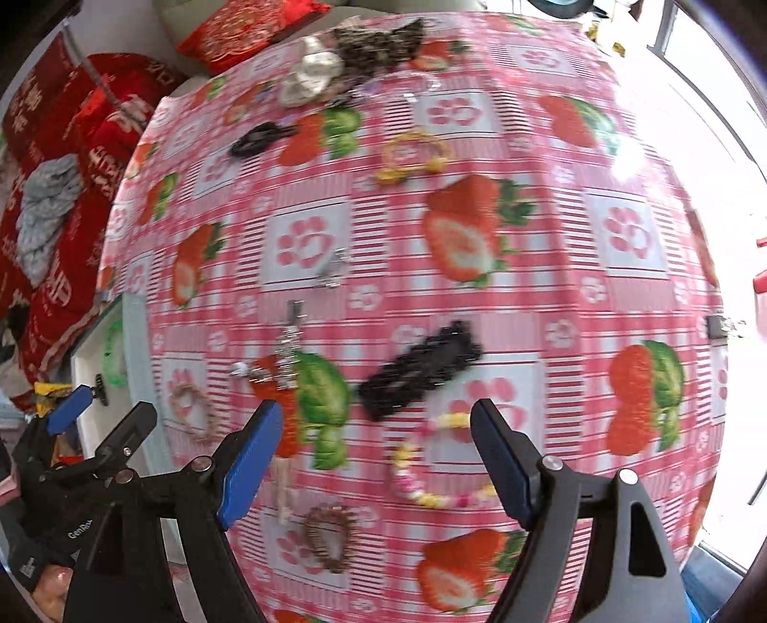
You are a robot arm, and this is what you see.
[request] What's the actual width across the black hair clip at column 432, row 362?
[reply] 1.0 in
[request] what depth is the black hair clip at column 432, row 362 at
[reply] 6.6 in
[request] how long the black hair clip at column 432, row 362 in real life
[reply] 3.1 in
